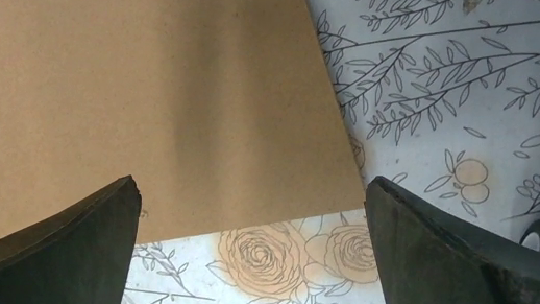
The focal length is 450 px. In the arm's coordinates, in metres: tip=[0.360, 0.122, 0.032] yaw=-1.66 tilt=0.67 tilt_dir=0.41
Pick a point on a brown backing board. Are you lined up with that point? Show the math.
Brown backing board: pixel (63, 38)
Going straight down, the gripper lands at: (277, 158)
Error right in the image ≈ -0.096 m
Error up in the image ≈ 0.044 m
Image right, in the arm's axes = (cos(yaw), sin(yaw)) = (cos(-1.66), sin(-1.66)) = (-0.089, -0.996)
Image up, in the arm's axes = (-sin(yaw), cos(yaw)) = (0.996, -0.089)
Move = error right * image right + error up * image up = -0.096 * (-0.089, -0.996) + 0.044 * (0.996, -0.089) = (0.052, 0.092) m
New position = tip + move = (0.360, 0.122) + (0.052, 0.092) = (0.412, 0.214) m
Length of the move = sqrt(0.052^2 + 0.092^2) = 0.106 m
Lined up (within 0.02 m)? 0.106 >= 0.02, so no
